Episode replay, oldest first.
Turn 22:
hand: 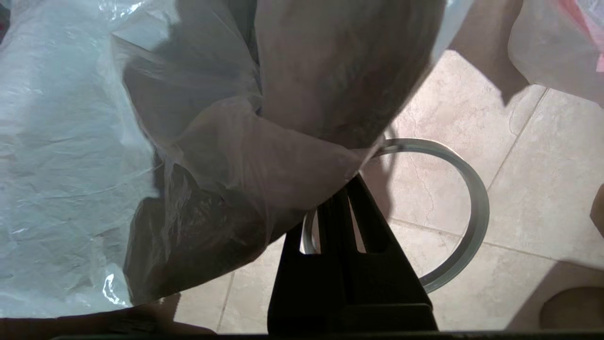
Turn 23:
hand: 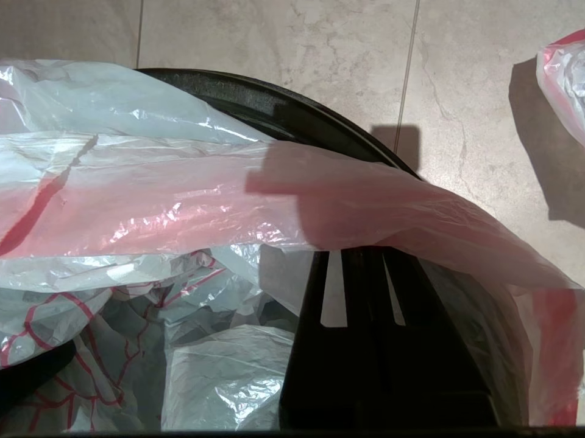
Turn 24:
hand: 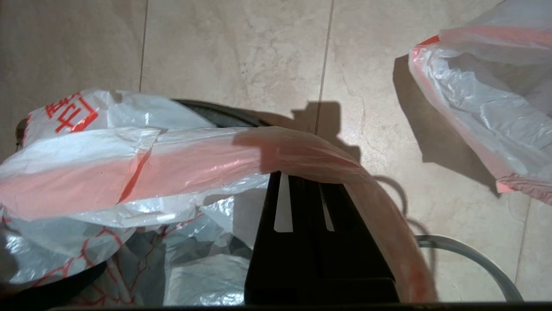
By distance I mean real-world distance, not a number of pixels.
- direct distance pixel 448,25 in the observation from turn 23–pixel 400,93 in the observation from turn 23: 0.075m
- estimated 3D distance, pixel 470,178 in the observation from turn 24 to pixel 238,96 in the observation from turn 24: 0.356m
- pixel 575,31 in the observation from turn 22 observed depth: 0.233m
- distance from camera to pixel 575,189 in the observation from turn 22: 0.414m
